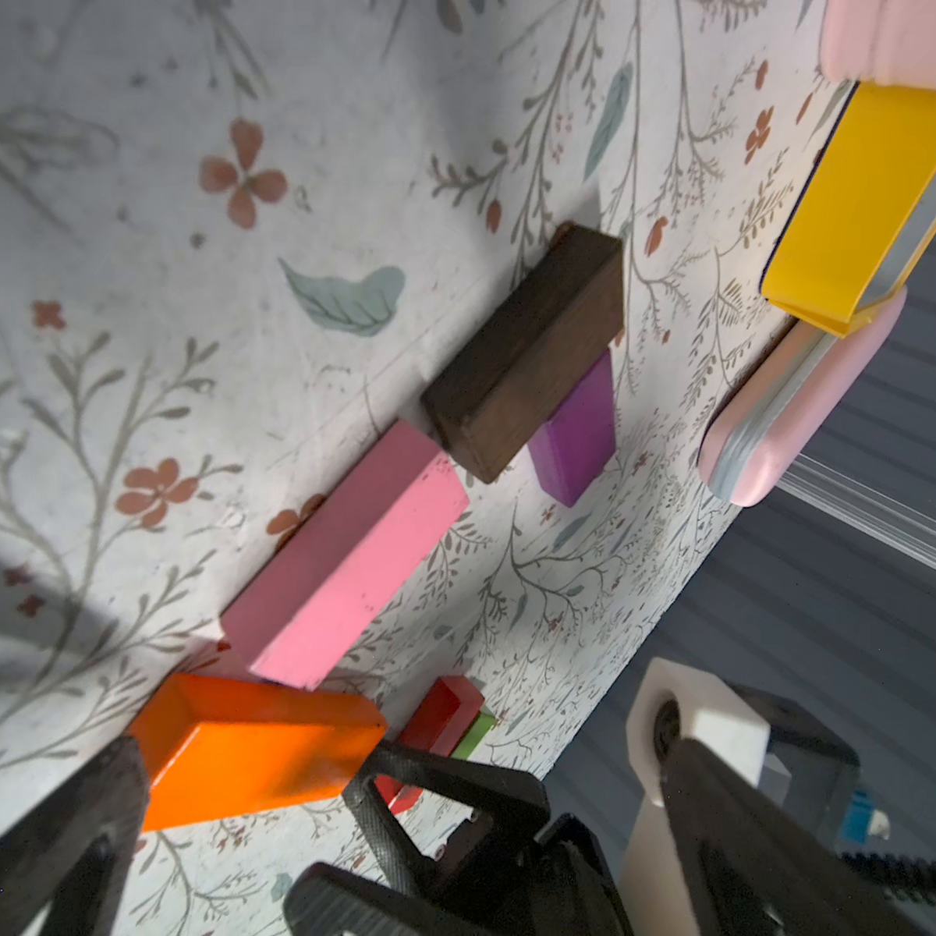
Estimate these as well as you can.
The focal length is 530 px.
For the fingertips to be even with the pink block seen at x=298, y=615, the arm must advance 0.024 m.
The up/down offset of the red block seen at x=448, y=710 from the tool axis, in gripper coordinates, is 0.100 m down.
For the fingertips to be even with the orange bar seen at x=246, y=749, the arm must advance 0.020 m.
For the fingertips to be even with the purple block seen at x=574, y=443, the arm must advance 0.091 m.
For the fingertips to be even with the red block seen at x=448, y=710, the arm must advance 0.095 m.
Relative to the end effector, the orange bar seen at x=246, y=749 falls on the left.
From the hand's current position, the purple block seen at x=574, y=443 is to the right.
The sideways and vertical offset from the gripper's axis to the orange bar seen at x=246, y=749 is 0.038 m left and 0.023 m down.
